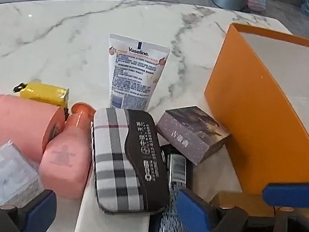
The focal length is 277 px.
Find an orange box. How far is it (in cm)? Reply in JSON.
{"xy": [255, 118], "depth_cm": 25.5}
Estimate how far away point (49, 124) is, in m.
0.244
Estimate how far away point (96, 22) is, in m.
0.474
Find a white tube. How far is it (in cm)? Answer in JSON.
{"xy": [135, 73], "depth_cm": 26.4}
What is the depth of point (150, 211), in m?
0.211
